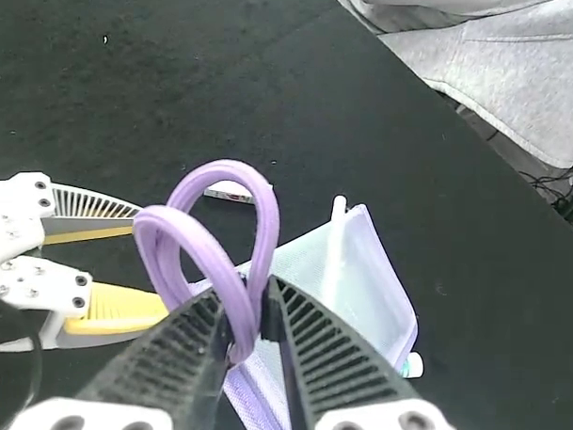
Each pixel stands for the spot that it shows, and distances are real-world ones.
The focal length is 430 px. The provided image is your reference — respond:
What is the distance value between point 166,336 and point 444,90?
0.553 metres

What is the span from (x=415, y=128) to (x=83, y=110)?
1.084ft

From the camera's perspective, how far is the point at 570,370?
40.0cm

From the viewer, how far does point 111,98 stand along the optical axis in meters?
0.396

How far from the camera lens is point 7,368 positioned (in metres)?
0.303

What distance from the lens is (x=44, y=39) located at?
0.402 m

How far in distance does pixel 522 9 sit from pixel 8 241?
1.838 feet

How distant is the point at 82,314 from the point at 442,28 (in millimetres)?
563

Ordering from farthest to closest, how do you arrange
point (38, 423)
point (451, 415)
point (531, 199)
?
point (531, 199), point (451, 415), point (38, 423)

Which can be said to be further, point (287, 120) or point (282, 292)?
point (287, 120)

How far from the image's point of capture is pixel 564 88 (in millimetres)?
518

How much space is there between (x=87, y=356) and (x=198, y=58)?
0.294 metres

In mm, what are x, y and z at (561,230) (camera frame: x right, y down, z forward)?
(288, 16, 454)

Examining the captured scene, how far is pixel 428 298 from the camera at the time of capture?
39.5 centimetres

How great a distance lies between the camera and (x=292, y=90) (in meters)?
0.443

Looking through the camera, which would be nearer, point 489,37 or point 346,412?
point 346,412

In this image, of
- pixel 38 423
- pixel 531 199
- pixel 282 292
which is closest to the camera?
pixel 38 423

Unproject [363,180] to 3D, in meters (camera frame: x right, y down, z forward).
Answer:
(0.076, -0.034, 0.424)

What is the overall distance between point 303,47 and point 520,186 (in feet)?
0.909

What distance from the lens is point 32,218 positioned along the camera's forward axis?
18.9cm

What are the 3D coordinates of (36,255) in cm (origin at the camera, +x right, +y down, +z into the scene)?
(-11.0, 1.8, 18.6)

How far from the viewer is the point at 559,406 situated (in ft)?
1.267

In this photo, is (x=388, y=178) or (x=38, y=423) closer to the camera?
(x=38, y=423)
